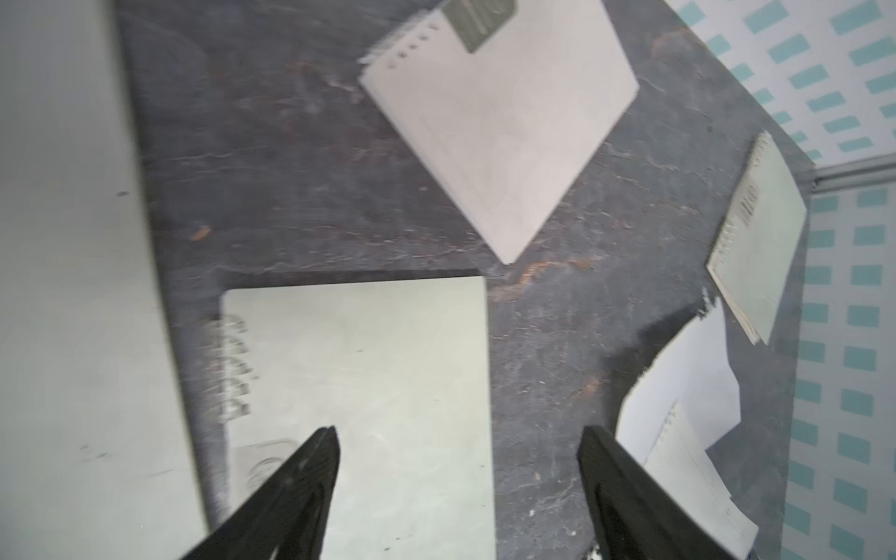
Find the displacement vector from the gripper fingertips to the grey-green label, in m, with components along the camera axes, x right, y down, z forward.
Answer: (0.018, -0.216, 0.123)
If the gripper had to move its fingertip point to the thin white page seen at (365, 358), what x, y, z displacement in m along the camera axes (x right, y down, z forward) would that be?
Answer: (-0.052, -0.002, 0.092)
